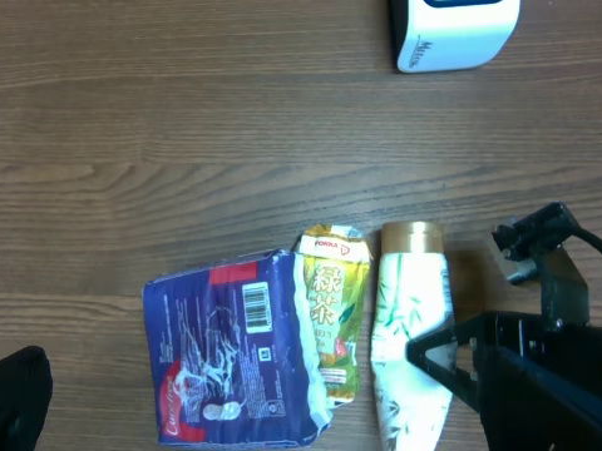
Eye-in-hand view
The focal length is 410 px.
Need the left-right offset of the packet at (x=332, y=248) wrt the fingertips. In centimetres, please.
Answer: right 6.0
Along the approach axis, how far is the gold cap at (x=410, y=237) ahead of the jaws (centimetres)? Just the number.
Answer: 21.2
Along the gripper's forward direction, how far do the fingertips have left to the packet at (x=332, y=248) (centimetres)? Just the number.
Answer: 21.5
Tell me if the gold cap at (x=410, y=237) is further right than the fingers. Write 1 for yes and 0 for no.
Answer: 1
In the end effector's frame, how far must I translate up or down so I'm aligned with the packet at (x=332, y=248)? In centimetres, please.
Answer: down 8.7
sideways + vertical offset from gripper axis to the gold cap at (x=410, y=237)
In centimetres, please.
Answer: right 12.0 / down 7.5
